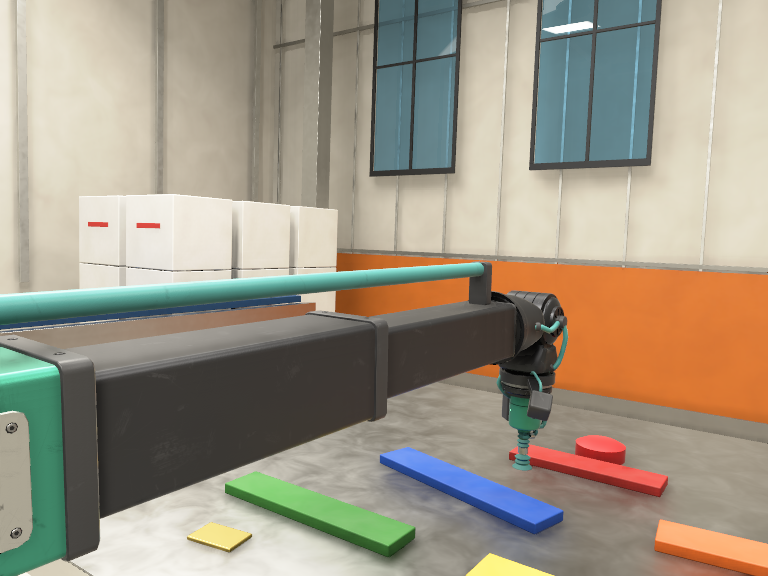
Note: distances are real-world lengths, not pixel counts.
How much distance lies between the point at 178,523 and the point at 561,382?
423.4 centimetres

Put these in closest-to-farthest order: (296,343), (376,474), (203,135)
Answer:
1. (296,343)
2. (376,474)
3. (203,135)

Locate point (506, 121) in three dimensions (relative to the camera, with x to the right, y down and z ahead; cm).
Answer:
(97.8, -132.9, 484.3)

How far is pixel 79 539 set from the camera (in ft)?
0.931

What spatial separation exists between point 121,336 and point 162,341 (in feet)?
8.545

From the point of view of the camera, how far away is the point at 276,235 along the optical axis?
397.6 centimetres

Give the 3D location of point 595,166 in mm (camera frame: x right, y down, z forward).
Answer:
(1501, -863, 4307)

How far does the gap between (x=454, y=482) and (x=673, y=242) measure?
12.831 ft

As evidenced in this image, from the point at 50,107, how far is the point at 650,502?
16.039 feet

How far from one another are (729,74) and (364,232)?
3.121 metres

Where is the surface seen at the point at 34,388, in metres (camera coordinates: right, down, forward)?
(-0.153, 0.044, 0.265)

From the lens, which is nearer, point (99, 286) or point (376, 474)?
point (376, 474)

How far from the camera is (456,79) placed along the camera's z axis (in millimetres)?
4903

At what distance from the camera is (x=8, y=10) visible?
4.193m

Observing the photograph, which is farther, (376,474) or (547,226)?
(547,226)

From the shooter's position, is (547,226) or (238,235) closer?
(238,235)

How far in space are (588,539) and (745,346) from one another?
3.825 metres

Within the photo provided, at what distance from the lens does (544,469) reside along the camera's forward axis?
914 mm

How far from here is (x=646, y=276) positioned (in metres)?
4.225

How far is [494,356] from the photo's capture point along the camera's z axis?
0.635 meters

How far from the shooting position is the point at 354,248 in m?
5.778

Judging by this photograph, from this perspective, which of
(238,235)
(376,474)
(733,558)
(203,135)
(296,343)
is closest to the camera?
(296,343)

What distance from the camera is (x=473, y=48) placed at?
16.336ft
